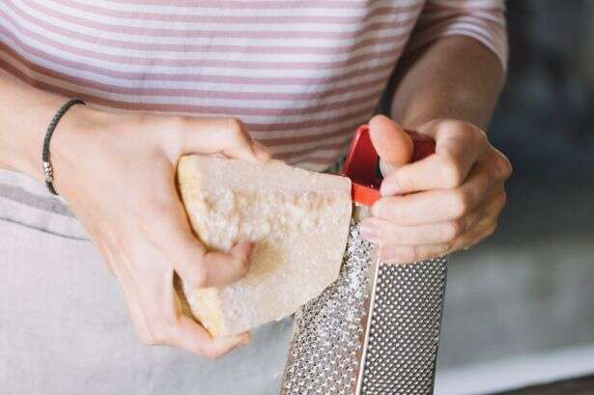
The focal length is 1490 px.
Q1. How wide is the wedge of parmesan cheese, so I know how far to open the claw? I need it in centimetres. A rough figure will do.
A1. About 10 cm, judging by the image.

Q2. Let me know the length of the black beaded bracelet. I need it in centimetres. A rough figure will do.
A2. Somewhere around 6 cm.

